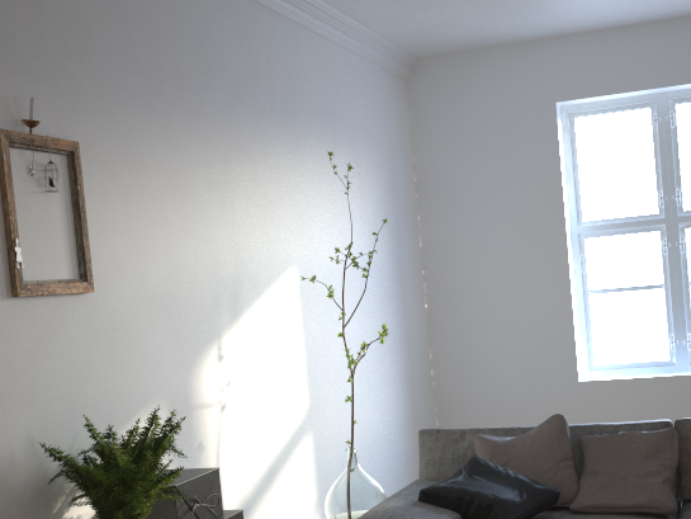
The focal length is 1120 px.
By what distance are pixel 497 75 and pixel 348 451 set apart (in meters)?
3.13

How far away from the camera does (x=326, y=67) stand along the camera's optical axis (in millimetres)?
5841

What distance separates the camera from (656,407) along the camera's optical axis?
6.71 m

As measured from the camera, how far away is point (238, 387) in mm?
4486

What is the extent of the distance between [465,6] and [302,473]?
2590 mm

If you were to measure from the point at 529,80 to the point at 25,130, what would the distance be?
13.9 ft

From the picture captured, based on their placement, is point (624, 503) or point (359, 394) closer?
point (624, 503)

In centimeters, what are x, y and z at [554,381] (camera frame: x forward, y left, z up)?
(691, -130, -75)

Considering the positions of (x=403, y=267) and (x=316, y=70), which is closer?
(x=316, y=70)

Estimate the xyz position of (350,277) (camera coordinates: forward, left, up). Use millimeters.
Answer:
(5878, -27, -94)

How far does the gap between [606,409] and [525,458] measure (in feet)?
8.03

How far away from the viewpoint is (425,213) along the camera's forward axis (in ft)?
23.6

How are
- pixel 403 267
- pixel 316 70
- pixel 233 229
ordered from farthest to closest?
pixel 403 267 → pixel 316 70 → pixel 233 229

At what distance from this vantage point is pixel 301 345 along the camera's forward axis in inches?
203

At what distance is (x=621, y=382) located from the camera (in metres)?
6.77

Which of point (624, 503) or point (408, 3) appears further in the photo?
point (408, 3)

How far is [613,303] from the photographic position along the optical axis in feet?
23.1

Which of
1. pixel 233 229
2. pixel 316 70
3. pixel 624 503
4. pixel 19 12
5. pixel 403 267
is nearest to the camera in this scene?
pixel 19 12

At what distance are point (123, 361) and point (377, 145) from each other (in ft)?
10.3

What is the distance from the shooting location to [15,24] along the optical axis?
11.0 feet

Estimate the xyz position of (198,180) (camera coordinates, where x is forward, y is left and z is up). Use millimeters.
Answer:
(4341, 560, 297)

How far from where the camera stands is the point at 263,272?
190 inches

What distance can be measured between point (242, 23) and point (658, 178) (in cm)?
315
